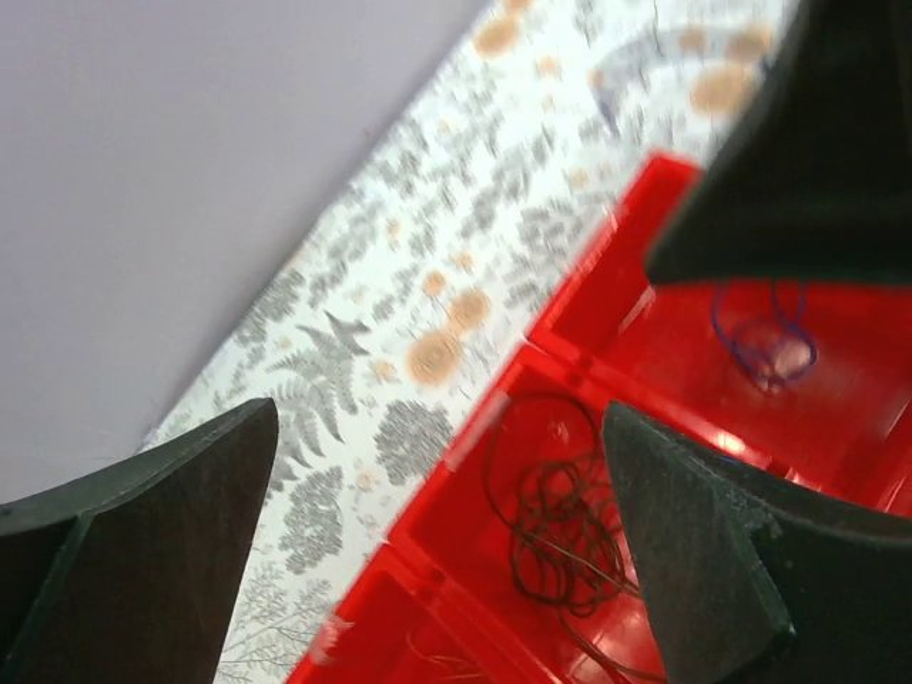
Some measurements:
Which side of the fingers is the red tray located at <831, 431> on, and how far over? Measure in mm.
194 right
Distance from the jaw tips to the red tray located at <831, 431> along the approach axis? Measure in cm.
6.3
